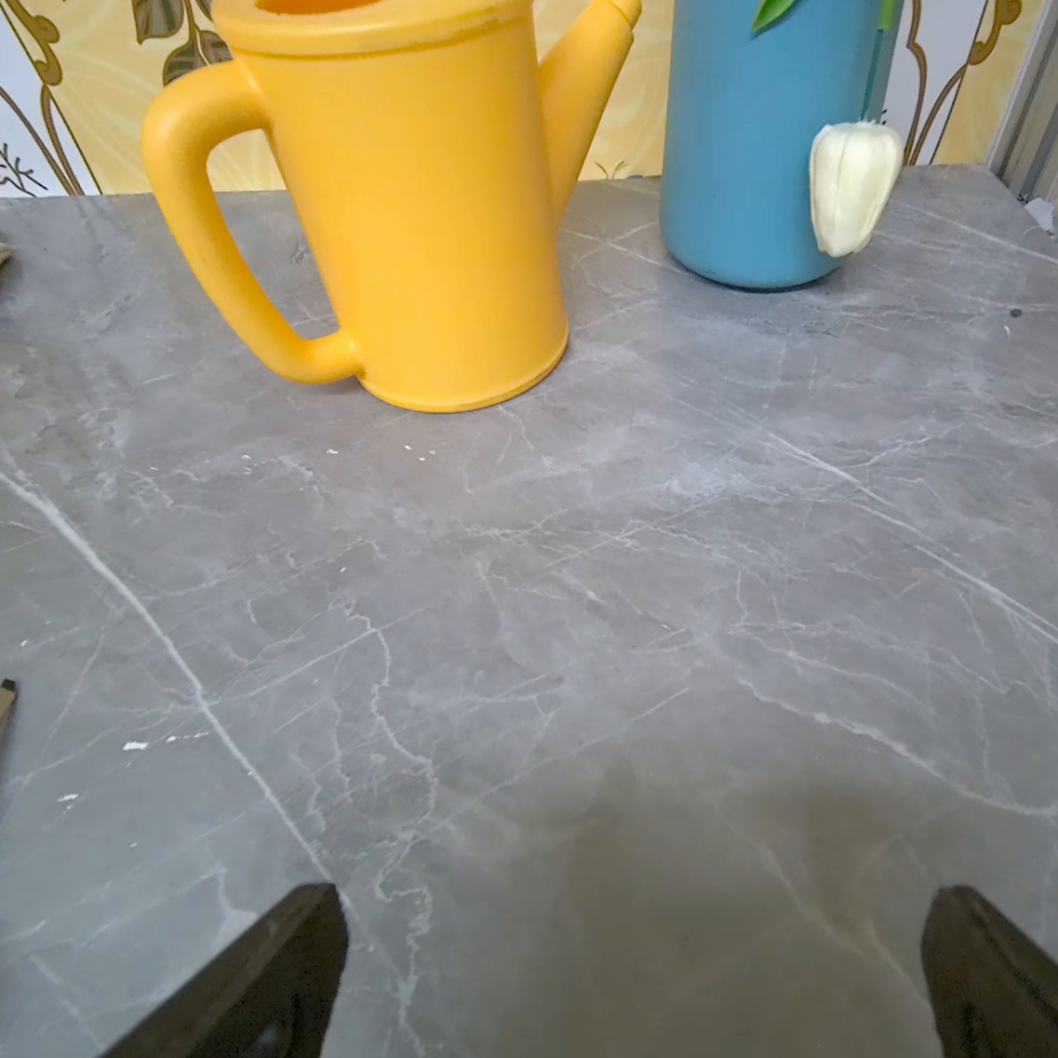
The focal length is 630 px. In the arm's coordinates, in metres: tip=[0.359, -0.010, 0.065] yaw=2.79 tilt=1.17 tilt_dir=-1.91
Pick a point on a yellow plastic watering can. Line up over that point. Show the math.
Yellow plastic watering can: at (404, 195)
Going straight down, the gripper lands at: (625, 987)
Error right in the picture ≈ -0.068 m
Error up in the picture ≈ 0.187 m
Picture right, in the arm's axes = (cos(yaw), sin(yaw)) = (cos(2.79), sin(2.79)) = (-0.939, 0.344)
Picture up, in the arm's axes = (-sin(yaw), cos(yaw)) = (-0.344, -0.939)
Move = error right · picture right + error up · picture up = -0.068 · (-0.939, 0.344) + 0.187 · (-0.344, -0.939) = (0.000, -0.199) m
New position = tip + move = (0.359, -0.010) + (0.000, -0.199) = (0.359, -0.209) m
Distance to move = √(0.000² + (-0.199)²) = 0.199 m
Lined up to begin with (within 0.02 m)? 0.199 ≥ 0.02, so no
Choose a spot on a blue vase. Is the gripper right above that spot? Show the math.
Blue vase: at (755, 147)
Going straight down, the gripper lands at: (625, 987)
Error right in the picture ≈ 0.056 m
Error up in the picture ≈ 0.263 m
Picture right, in the arm's axes = (cos(yaw), sin(yaw)) = (cos(2.79), sin(2.79)) = (-0.939, 0.344)
Picture up, in the arm's axes = (-sin(yaw), cos(yaw)) = (-0.344, -0.939)
Move = error right · picture right + error up · picture up = 0.056 · (-0.939, 0.344) + 0.263 · (-0.344, -0.939) = (-0.143, -0.228) m
New position = tip + move = (0.359, -0.010) + (-0.143, -0.228) = (0.216, -0.238) m
Distance to move = √((-0.143)² + (-0.228)²) = 0.269 m
Lined up (within 0.02 m)? 0.269 ≥ 0.02, so no
